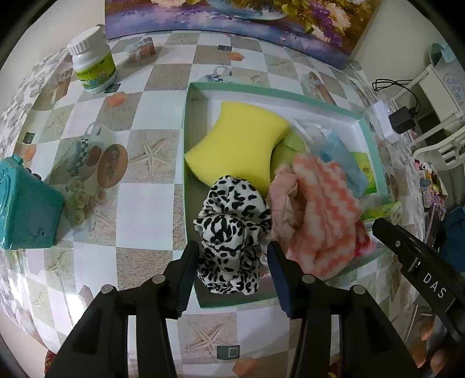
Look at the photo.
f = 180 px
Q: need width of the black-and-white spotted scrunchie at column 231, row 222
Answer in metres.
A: About 0.042 metres.
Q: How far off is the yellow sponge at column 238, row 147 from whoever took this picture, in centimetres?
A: About 14.7 centimetres.
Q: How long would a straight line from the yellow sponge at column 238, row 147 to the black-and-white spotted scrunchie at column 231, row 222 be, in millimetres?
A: About 73 millimetres.
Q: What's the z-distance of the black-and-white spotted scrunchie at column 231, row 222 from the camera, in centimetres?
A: About 10.2 centimetres.
